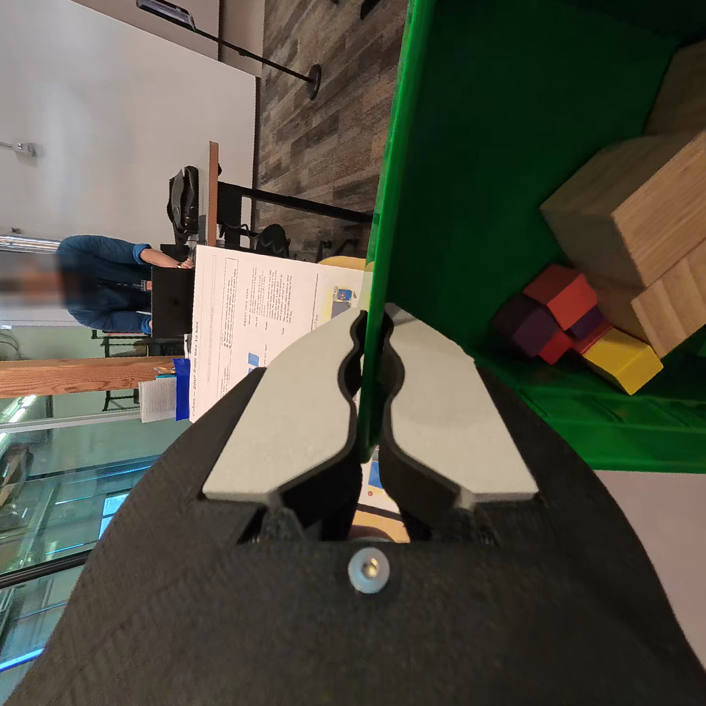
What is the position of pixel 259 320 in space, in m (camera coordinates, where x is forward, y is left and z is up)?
(0.434, 0.115, 0.042)

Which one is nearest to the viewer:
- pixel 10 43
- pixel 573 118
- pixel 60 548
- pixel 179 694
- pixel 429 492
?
pixel 179 694

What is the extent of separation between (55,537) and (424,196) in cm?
612.2

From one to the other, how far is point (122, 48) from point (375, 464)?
484.8cm

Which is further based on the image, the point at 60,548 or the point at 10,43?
the point at 60,548

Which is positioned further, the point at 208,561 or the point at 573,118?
the point at 573,118

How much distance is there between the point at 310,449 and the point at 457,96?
7.06 inches

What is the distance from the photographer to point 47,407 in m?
4.050

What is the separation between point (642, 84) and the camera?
0.523ft

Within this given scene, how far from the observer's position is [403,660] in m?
0.043

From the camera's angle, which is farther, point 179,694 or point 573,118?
point 573,118

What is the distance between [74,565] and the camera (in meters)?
1.442

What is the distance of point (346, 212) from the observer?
6.569ft

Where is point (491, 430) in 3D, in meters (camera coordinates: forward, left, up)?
(0.074, -0.031, -0.017)

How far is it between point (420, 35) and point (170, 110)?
4753 mm

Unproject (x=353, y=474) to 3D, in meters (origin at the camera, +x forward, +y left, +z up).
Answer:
(0.077, -0.001, -0.027)

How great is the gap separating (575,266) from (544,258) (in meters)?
0.018

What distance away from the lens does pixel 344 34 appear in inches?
89.14

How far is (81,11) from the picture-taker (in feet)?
10.292

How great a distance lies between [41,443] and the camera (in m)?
4.329

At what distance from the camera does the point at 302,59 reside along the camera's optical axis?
9.515 ft

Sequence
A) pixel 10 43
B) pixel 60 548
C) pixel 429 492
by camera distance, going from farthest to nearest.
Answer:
pixel 60 548 > pixel 10 43 > pixel 429 492

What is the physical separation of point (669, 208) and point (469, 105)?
0.105m
